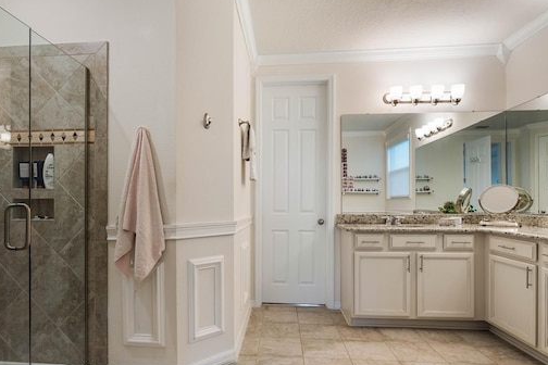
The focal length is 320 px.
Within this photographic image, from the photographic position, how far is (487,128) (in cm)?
340

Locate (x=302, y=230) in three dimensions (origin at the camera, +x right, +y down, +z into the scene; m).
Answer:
(0.31, 0.54, 3.52)

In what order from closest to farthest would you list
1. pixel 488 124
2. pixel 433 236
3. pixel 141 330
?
pixel 141 330, pixel 433 236, pixel 488 124

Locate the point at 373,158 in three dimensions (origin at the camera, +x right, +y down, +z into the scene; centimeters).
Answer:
(105, -25, 350)

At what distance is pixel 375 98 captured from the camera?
3538mm

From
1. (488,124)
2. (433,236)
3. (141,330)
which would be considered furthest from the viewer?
(488,124)

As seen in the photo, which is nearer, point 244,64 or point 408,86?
point 244,64

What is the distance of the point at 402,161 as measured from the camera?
3.45 meters

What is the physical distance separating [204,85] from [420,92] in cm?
235

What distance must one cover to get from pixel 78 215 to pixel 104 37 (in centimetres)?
116

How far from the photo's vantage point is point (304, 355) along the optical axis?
2325 millimetres

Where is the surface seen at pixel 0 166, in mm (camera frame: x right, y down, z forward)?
(-1725, -99, 1906)

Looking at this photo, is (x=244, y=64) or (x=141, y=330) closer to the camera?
(x=141, y=330)

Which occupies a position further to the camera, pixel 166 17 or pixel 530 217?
pixel 530 217

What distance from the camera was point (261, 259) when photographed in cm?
345

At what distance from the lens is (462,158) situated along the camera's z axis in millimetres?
3406

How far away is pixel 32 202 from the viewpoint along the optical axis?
76.0 inches

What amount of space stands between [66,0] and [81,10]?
0.13 m

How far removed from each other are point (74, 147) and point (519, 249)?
3.24 metres

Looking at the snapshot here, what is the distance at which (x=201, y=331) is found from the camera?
2022mm

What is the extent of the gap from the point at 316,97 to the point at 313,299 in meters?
2.24

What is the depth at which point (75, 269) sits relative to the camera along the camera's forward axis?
6.37 ft

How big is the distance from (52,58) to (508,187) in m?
3.97
